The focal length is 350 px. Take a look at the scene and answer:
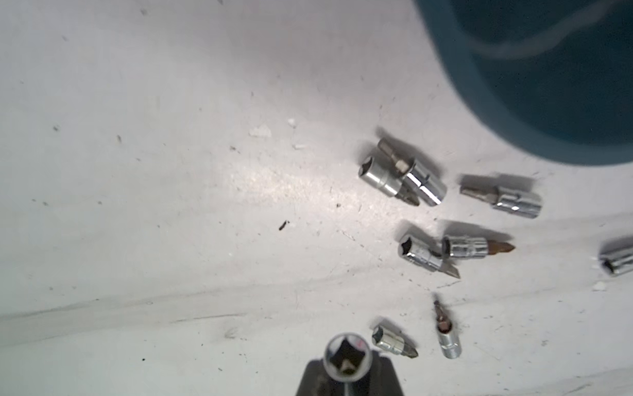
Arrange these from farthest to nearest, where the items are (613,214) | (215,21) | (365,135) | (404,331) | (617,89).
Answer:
(404,331) → (613,214) → (365,135) → (215,21) → (617,89)

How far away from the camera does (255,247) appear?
171 millimetres

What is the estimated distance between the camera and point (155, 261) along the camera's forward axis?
0.572 feet

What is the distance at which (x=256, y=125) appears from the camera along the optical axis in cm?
14.0

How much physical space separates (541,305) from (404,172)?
12.1cm

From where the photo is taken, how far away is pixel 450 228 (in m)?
0.167

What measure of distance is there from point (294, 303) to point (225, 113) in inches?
4.04

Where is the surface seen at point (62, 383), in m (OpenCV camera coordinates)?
(-0.150, 0.102, 0.220)

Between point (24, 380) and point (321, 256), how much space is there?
193mm

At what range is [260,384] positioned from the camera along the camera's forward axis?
22.5 cm

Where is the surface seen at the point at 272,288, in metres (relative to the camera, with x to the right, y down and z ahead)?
(-0.022, 0.043, 0.185)

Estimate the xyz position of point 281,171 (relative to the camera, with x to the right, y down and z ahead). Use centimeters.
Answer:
(-1.4, -1.1, 15.1)

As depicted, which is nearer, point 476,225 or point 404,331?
point 476,225

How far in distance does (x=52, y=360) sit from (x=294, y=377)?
0.138 m

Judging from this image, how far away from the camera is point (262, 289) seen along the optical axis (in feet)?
0.605

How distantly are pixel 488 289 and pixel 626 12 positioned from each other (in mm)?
132

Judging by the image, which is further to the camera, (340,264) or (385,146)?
(340,264)

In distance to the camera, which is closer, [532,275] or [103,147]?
[103,147]

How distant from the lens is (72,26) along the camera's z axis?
0.121 metres

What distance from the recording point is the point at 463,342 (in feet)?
0.686

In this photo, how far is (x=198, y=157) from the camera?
0.147m

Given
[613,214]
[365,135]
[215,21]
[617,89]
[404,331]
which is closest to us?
[617,89]

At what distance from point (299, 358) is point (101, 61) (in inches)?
6.90
